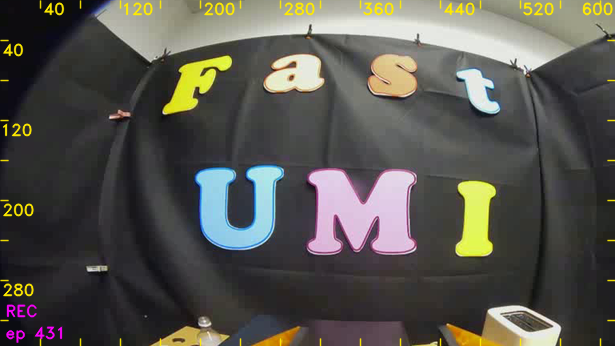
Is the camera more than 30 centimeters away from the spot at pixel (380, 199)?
Yes

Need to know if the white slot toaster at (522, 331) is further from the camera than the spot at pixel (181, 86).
No

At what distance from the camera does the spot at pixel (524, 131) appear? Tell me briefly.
84.3 centimeters or so.

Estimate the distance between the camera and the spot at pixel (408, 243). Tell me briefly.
76.5 centimeters or so.

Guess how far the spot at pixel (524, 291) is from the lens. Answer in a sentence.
It's about 64.3 centimeters away.

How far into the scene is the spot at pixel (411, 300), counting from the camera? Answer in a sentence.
Its depth is about 69.7 centimeters.

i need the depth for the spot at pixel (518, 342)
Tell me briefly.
Approximately 27.4 centimeters.

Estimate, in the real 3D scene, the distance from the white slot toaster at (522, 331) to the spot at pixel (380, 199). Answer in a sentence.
I'd say 61.2 centimeters.

